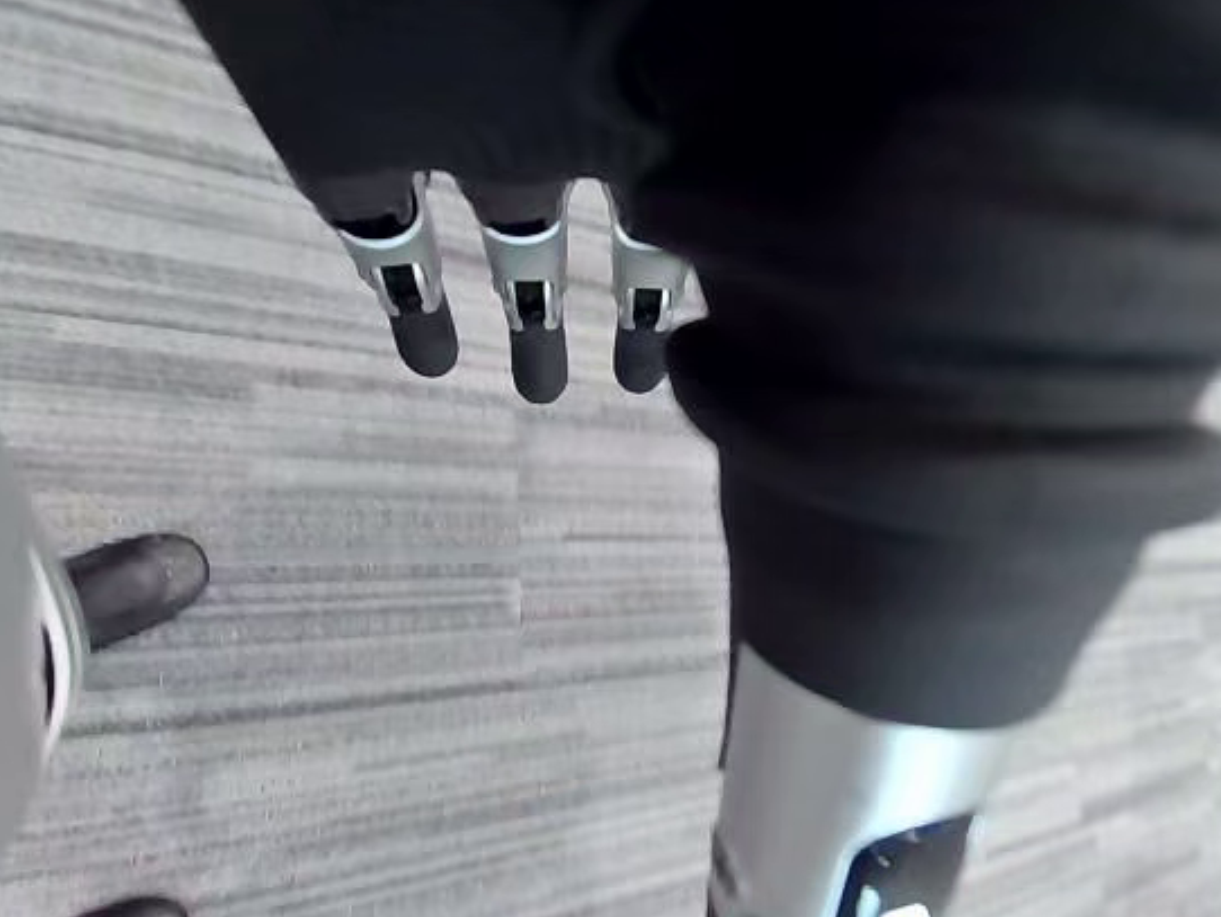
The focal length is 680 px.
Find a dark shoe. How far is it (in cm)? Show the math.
Pixel: (143, 580)
Opposite edges: (127, 540), (156, 625)
Span in the image = √((156 - 127)² + (625 - 540)²) = 90 px
Real span ≈ 6.6 cm
Distance from the camera = focal length · real span / span in the image = 680 · 6.6 / 90 = 49.9 cm
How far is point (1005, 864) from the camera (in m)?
0.963
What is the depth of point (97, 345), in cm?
51.8
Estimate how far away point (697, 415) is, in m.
0.064
